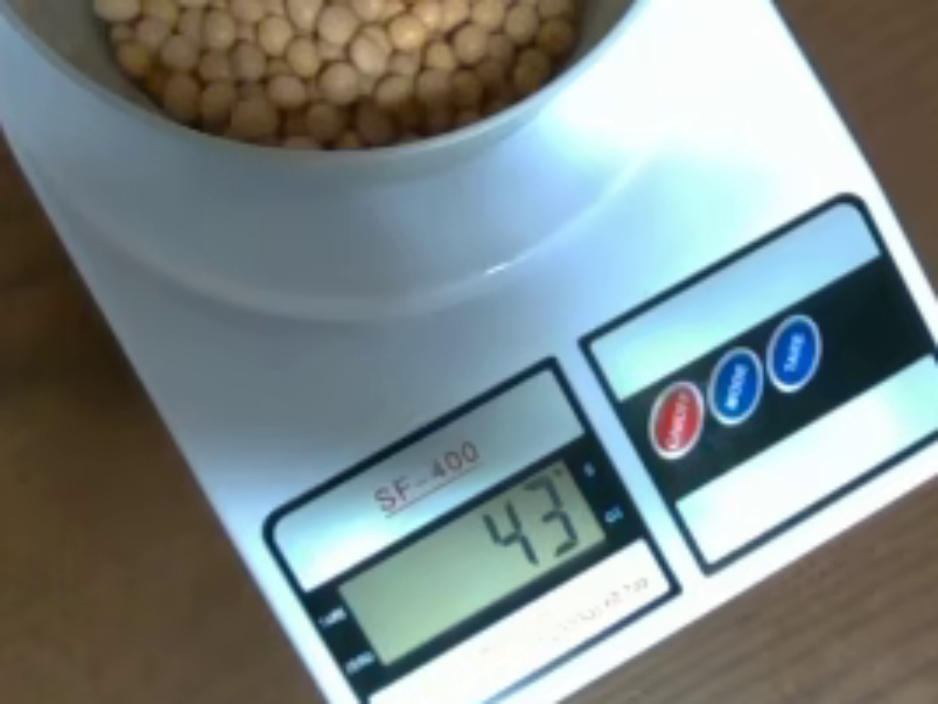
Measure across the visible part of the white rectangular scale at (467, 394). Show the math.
Real size ≈ 15.0 cm
Opposite edges: (191, 462), (829, 103)
Size in pixels = √((829 − 191)² + (462 − 103)²) = 732 px
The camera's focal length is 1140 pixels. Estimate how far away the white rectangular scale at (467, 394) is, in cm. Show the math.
Distance from the camera = focal length × real size / size in pixels = 1140 × 15.0 / 732 = 23.4 cm
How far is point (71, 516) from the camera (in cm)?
24.0
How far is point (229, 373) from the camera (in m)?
0.22
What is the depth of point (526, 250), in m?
0.21
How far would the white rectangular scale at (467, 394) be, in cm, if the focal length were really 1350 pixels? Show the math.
Distance from the camera = focal length × real size / size in pixels = 1350 × 15.0 / 732 = 27.7 cm
